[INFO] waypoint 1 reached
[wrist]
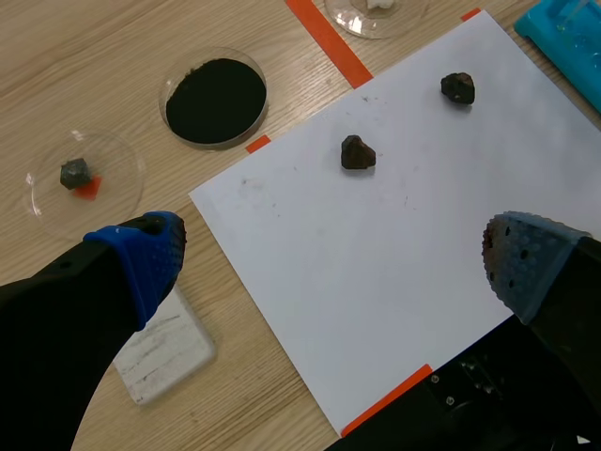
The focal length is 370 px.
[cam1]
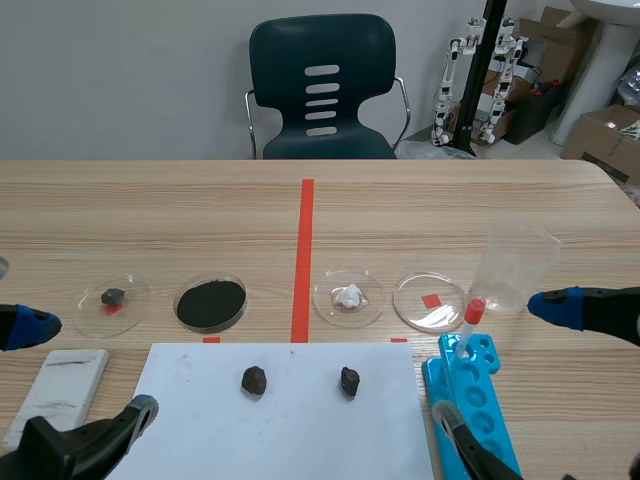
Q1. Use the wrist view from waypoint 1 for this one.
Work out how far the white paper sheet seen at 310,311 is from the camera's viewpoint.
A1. Its depth is about 26.4 centimeters.

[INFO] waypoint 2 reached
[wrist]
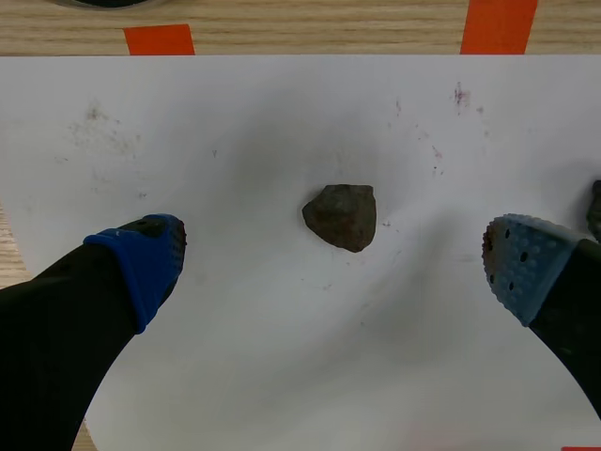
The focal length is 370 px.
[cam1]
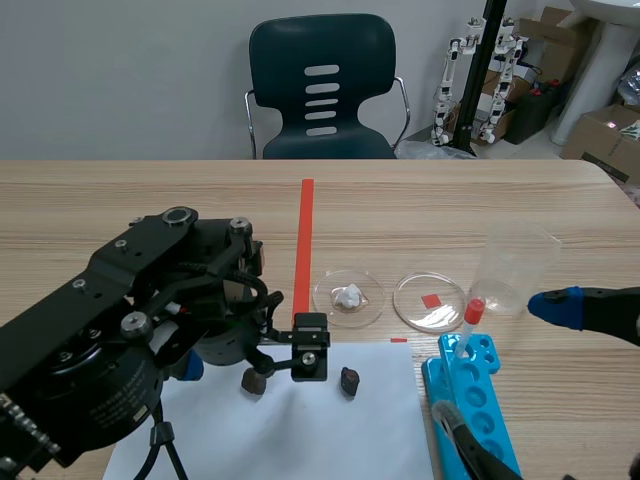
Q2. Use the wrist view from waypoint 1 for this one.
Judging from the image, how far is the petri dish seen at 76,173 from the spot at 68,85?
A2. Around 9.8 centimeters.

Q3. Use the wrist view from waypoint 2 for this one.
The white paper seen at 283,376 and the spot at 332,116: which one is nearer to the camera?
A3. The spot at 332,116.

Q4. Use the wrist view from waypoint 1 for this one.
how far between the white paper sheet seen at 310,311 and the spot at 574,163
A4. roughly 23.6 centimeters

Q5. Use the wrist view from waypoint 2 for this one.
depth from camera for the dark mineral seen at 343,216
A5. That's 11.8 centimeters.

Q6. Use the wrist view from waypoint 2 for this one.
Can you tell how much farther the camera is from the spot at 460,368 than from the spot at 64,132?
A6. That's about 5.4 centimeters.

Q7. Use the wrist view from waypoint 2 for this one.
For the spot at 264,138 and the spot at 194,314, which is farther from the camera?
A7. the spot at 194,314

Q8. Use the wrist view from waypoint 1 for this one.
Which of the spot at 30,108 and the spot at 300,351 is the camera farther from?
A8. The spot at 30,108 is deeper.

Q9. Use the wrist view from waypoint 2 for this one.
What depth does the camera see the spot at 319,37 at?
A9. Looks like 11.2 centimeters.

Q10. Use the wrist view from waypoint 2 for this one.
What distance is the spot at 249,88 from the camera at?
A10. Approximately 11.9 centimeters.

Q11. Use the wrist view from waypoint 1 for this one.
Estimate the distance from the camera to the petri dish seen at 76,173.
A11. The camera is 27.5 centimeters from the petri dish seen at 76,173.

